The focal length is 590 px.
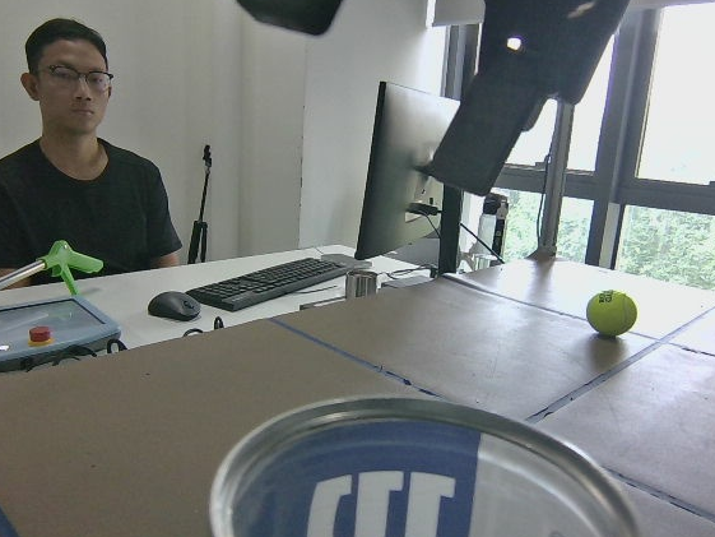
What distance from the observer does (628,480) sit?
49.4cm

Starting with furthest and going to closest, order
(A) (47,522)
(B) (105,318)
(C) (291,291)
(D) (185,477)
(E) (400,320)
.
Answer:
(C) (291,291), (B) (105,318), (E) (400,320), (D) (185,477), (A) (47,522)

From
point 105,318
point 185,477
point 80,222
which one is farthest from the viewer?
point 80,222

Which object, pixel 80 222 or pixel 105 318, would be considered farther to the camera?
pixel 80 222

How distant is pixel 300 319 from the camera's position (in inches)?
33.46

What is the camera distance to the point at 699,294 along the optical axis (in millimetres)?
1138

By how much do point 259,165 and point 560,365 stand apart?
198.2 cm

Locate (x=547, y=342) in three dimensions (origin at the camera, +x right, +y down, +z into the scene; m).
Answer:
(0.262, 0.102, 0.820)

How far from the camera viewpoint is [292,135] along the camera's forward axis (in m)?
2.372

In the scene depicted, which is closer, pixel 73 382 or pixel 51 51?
pixel 73 382

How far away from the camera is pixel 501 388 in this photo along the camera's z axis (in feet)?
2.167

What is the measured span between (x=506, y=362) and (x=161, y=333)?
1.964 feet

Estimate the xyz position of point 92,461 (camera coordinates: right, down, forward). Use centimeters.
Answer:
(-21.4, 15.5, 47.6)

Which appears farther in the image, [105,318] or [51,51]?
[51,51]

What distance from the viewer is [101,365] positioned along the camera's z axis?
2.152 ft

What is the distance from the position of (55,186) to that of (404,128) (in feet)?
2.776

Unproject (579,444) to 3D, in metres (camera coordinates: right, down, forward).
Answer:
(0.205, 0.163, 0.547)

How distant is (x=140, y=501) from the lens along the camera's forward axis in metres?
0.431

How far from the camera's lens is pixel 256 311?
1.175m

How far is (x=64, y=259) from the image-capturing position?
1.151 meters

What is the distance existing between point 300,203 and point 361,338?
1.660 meters

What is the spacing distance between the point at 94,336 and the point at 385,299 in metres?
0.464

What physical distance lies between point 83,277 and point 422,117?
2.706ft
